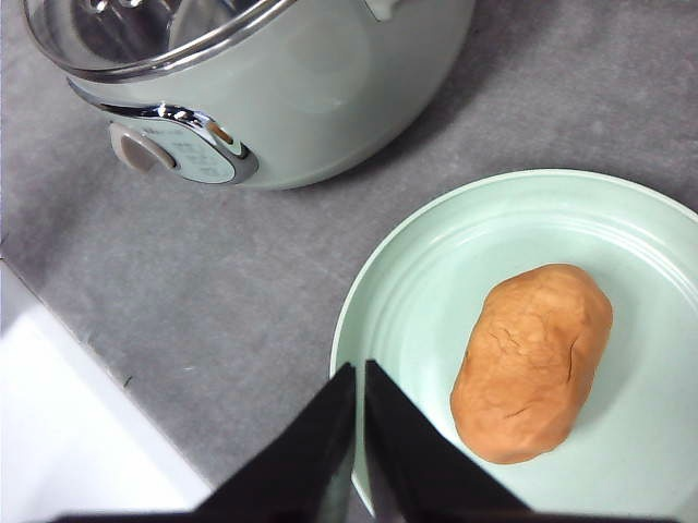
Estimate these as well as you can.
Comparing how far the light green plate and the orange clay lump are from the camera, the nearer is the orange clay lump.
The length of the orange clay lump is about 87 millimetres.
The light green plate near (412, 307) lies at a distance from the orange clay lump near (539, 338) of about 87 millimetres.
